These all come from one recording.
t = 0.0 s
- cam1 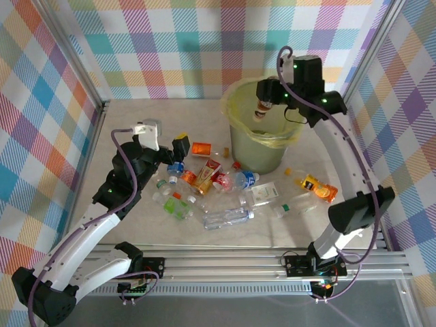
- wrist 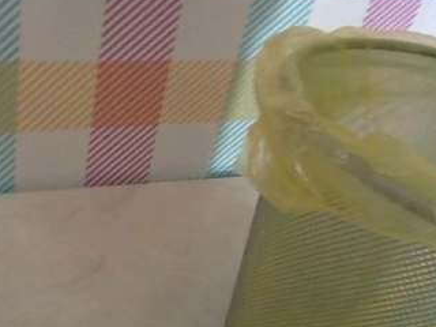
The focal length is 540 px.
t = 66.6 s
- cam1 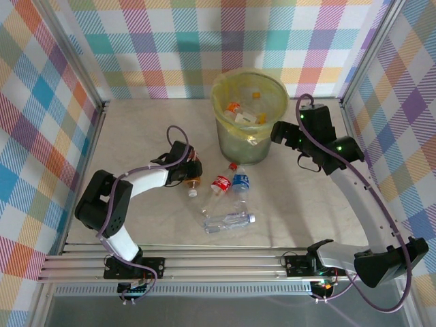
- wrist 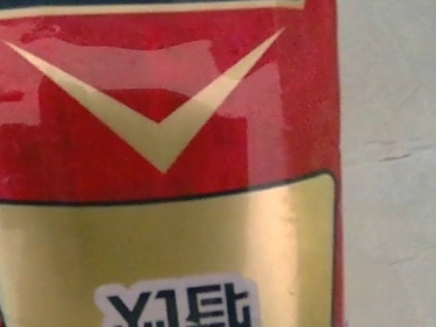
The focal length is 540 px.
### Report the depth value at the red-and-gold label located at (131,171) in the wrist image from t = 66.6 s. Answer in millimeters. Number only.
58

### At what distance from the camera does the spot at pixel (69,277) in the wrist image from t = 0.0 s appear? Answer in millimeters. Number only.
527

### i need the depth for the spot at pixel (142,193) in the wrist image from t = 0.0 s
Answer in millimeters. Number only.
669

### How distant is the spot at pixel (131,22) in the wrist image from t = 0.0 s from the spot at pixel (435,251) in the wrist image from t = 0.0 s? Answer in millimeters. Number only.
404

